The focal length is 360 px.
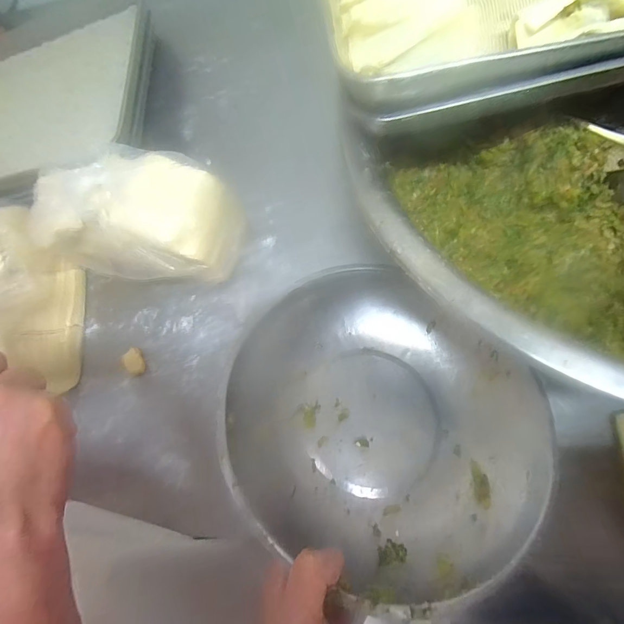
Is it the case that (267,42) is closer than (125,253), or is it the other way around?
(125,253)

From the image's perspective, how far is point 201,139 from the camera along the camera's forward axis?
59.8 centimetres

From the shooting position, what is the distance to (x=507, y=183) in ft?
1.289

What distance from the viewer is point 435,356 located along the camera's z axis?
0.347m

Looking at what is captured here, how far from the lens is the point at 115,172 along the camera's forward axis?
416 mm

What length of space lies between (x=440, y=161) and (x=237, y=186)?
0.292 meters

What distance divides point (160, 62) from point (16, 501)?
788 mm

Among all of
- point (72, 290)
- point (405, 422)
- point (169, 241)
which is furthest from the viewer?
point (72, 290)

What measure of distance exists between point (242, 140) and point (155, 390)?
407 mm

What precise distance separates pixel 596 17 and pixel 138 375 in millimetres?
571

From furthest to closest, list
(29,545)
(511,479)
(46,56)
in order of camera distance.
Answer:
1. (46,56)
2. (511,479)
3. (29,545)

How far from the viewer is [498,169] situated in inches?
15.39

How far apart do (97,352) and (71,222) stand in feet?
0.604

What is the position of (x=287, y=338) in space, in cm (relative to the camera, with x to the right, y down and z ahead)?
(-2.2, 2.4, 32.5)

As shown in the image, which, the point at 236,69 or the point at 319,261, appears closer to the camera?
the point at 319,261

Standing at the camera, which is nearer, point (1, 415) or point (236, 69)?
point (1, 415)

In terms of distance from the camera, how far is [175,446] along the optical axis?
1.464 feet

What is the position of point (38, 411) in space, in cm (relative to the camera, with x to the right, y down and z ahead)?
(-13.9, 5.0, 18.4)

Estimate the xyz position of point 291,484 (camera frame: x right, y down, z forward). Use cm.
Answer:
(-1.6, 13.6, 28.6)

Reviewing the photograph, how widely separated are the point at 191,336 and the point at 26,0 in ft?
3.322

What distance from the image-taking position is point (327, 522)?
274 mm

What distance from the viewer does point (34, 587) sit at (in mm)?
160

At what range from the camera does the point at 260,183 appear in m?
0.546
